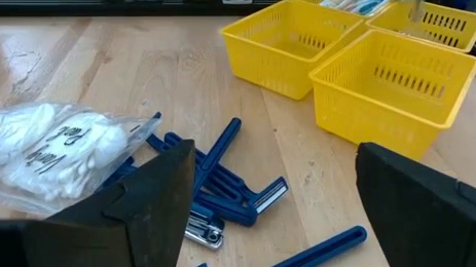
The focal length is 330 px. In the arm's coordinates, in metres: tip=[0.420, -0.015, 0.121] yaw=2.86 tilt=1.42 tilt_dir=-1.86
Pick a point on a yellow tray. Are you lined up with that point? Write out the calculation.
Yellow tray: at (391, 84)
Spot straight below the gripper: below the image
Offset right in the image ≈ 0.166 m
Offset up in the image ≈ 0.253 m
Image right, in the arm's axes = (cos(yaw), sin(yaw)) = (cos(2.86), sin(2.86)) = (-0.961, 0.278)
Image up, in the arm's axes = (-sin(yaw), cos(yaw)) = (-0.278, -0.961)
Move = offset right × image right + offset up × image up = 0.166 × (-0.961, 0.278) + 0.253 × (-0.278, -0.961) = (-0.230, -0.197) m
Target = tip + move = (0.420, -0.015) + (-0.230, -0.197) = (0.190, -0.212) m
Length of the move = √((-0.230)² + (-0.197)²) = 0.303 m
Lined up (within 0.02 m)? 0.303 ≥ 0.02, so no
